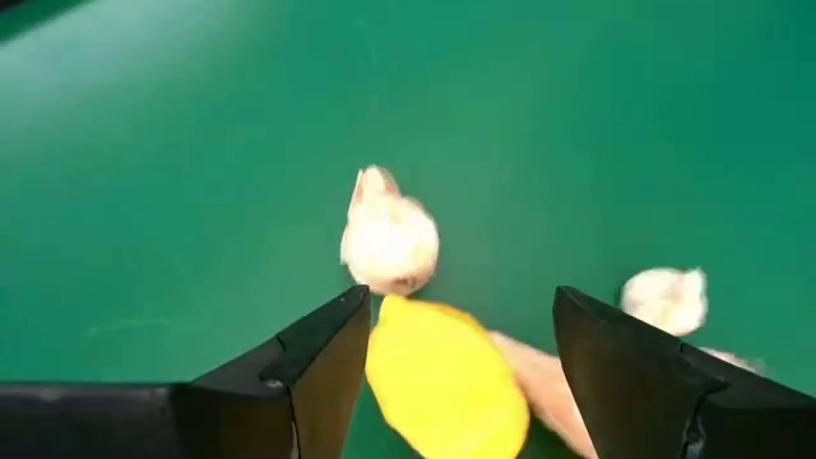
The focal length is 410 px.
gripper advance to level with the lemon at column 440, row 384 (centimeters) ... 1.8
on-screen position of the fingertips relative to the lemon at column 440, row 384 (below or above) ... above
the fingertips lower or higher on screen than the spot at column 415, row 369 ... higher
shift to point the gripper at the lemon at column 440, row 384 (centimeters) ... left: 0.0 and down: 4.1
